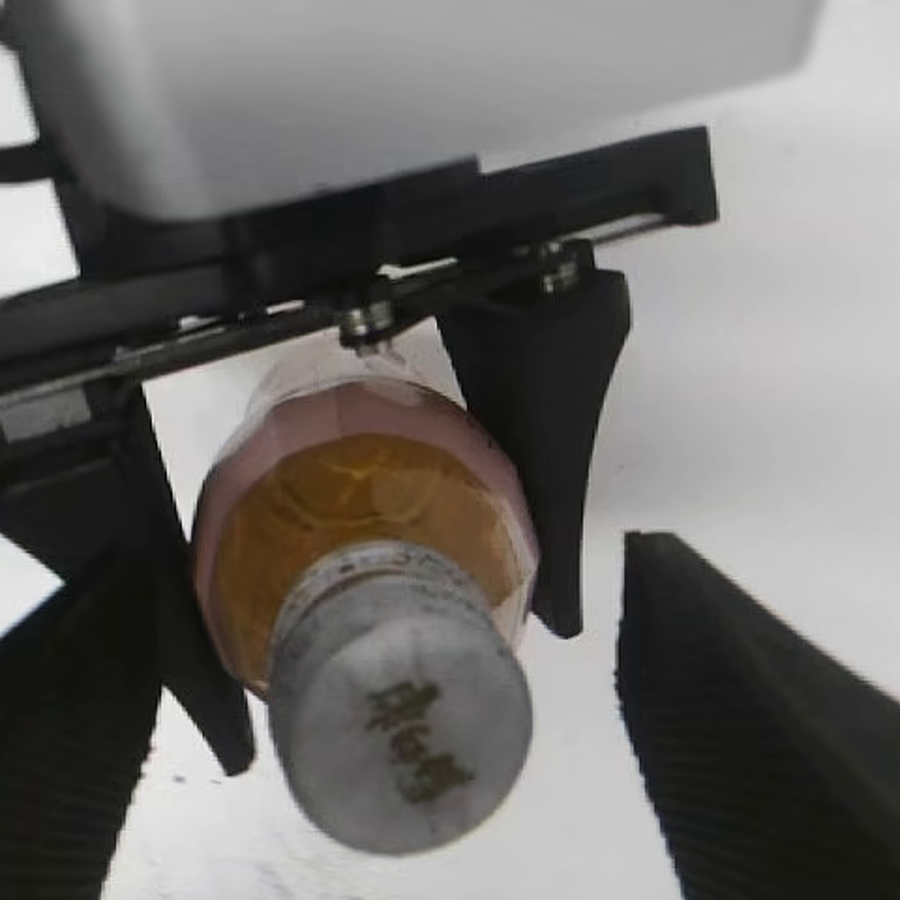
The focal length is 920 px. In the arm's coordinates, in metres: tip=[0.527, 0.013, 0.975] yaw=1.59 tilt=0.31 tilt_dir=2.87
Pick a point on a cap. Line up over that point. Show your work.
Cap: pixel (396, 724)
Spot straight below the gripper: (397, 608)
Gap right in the picture ~ -0.003 m
Gap up in the picture ~ -0.005 m
Picture right, in the arm's axes = (cos(yaw), sin(yaw)) = (cos(1.59), sin(1.59)) = (-0.019, 1.000)
Picture up, in the arm's axes = (-sin(yaw), cos(yaw)) = (-1.000, -0.019)
Move = gap right * picture right + gap up * picture up = -0.003 * (-0.019, 1.000) + (-0.005) * (-1.000, -0.019) = (0.005, -0.003) m
New position = tip + move = (0.527, 0.013) + (0.005, -0.003) = (0.532, 0.010) m
Distance to move = sqrt(0.005**2 + (-0.003)**2) = 0.006 m
Lined up before the move (within 0.02 m)? 0.006 < 0.02, so yes
